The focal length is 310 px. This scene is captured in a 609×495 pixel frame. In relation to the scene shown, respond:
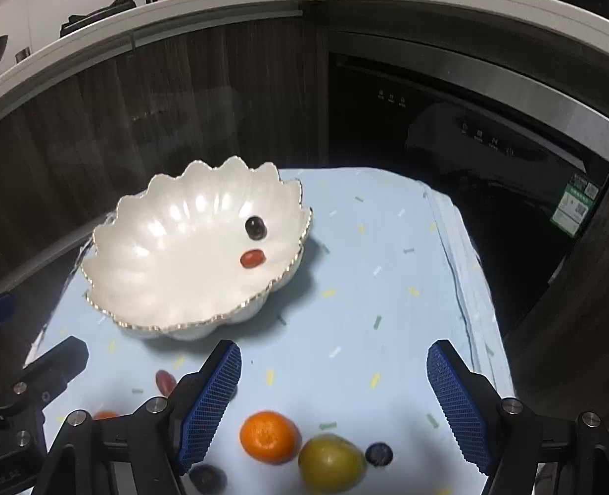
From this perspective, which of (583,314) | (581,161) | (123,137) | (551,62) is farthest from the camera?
(123,137)

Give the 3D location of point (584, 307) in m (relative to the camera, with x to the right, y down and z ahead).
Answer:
(0.412, 0.086, 0.304)

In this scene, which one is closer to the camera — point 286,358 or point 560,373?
point 286,358

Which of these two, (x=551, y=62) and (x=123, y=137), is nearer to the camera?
(x=551, y=62)

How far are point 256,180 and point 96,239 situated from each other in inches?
9.19

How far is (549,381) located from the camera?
0.396 m

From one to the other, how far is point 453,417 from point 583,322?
44.4cm

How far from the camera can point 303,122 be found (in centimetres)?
71.9

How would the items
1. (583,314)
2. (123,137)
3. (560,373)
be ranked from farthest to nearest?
(123,137), (560,373), (583,314)

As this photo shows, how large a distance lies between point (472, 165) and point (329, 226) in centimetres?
25.4

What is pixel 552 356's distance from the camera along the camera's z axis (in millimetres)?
381

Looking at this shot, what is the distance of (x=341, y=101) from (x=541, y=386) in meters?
0.740

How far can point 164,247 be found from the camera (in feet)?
1.296

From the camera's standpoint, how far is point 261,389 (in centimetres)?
25.4

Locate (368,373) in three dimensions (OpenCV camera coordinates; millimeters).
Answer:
(57, 114, 256)

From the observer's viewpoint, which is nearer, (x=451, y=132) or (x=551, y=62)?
(x=551, y=62)

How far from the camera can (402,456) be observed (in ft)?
0.641

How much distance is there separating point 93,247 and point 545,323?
751mm

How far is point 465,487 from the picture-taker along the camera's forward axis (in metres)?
0.162

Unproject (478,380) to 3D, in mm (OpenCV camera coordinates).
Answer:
(54, 42, 78)

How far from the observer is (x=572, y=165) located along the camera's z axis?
26.3 cm

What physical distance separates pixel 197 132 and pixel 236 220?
299 millimetres

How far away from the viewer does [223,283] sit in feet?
1.124
